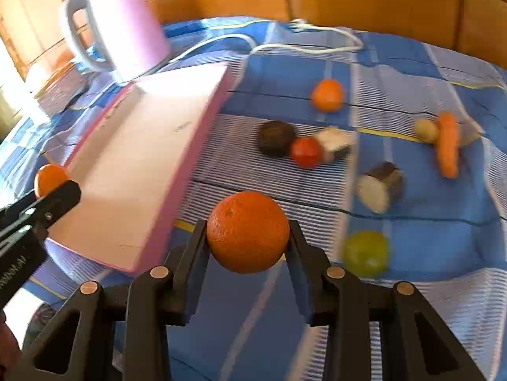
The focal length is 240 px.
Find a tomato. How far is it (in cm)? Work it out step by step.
Pixel: (305, 152)
Edge pixels: (289, 152), (323, 152)
Apparent span = 323 - 289 = 34 px
True span ≈ 3.0 cm
Distance = focal length × true span / apparent span = 240 × 3.0 / 34 = 21.2 cm
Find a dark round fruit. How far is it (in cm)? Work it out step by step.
Pixel: (276, 139)
Edge pixels: (268, 156), (282, 121)
Apparent span = √((282 - 268)² + (156 - 121)²) = 38 px
True span ≈ 3.7 cm
Distance = focal length × true span / apparent span = 240 × 3.7 / 38 = 23.4 cm
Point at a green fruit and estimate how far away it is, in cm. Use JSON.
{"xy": [365, 252], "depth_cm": 13.1}
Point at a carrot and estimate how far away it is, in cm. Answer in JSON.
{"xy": [447, 145], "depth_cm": 17.8}
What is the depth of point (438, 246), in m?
0.133
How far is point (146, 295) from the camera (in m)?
0.062
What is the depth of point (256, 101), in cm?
30.2
